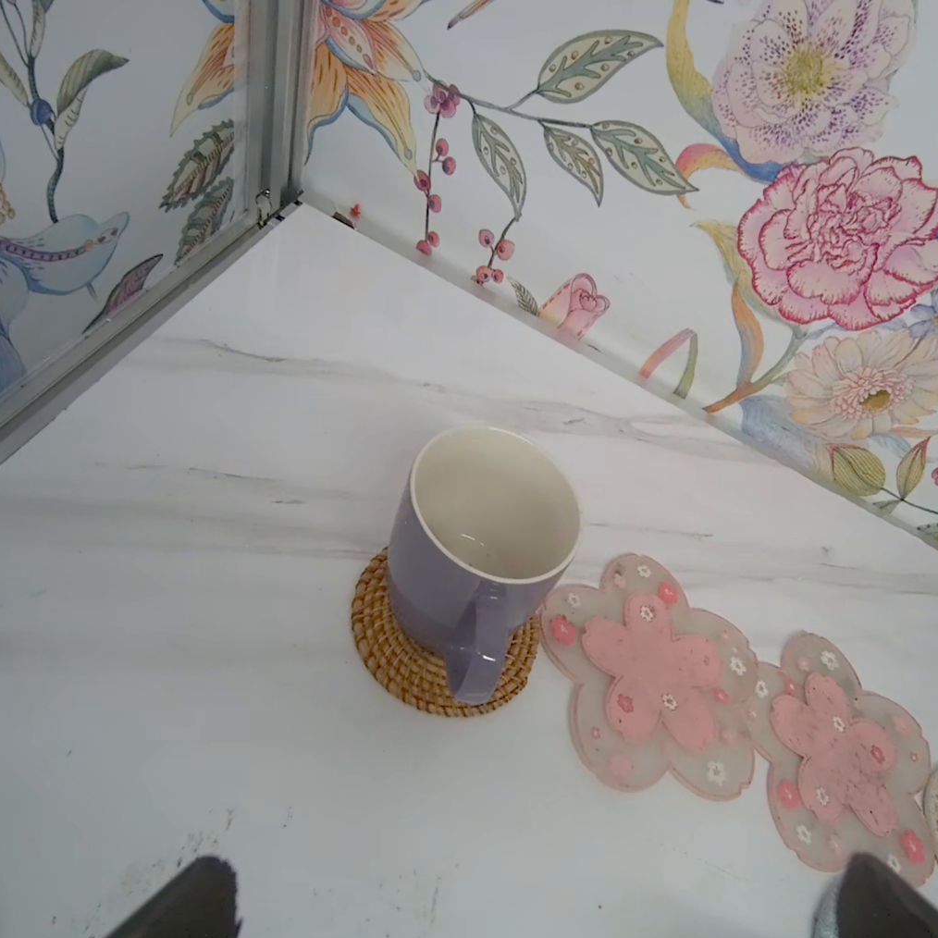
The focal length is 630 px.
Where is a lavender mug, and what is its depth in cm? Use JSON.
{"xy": [487, 529], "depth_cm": 36.6}
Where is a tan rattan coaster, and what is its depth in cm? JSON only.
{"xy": [407, 668], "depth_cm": 32.5}
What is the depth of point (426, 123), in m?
0.50
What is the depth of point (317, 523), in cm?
35.7
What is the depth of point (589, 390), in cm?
52.2
